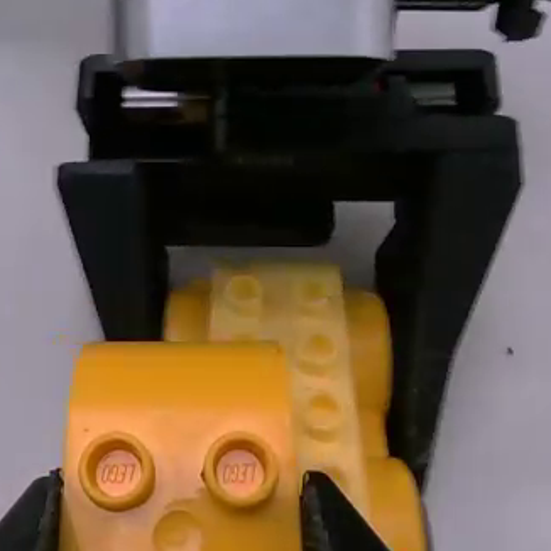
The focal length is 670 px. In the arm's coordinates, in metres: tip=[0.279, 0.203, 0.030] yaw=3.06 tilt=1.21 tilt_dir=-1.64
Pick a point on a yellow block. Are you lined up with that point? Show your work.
Yellow block: at (178, 536)
Spot straight below the gripper: (184, 514)
Offset right in the picture ≈ -0.001 m
Offset up in the picture ≈ -0.005 m
Picture right, in the arm's axes = (cos(yaw), sin(yaw)) = (cos(3.06), sin(3.06)) = (-0.997, 0.082)
Picture up, in the arm's axes = (-sin(yaw), cos(yaw)) = (-0.082, -0.997)
Move = offset right * picture right + offset up * picture up = -0.001 * (-0.997, 0.082) + (-0.005) * (-0.082, -0.997) = (0.001, 0.005) m
Target = tip + move = (0.279, 0.203) + (0.001, 0.005) = (0.280, 0.208) m
Distance to move = sqrt(0.001^2 + 0.005^2) = 0.005 m
Lined up (within 0.02 m)? 0.005 < 0.02, so yes
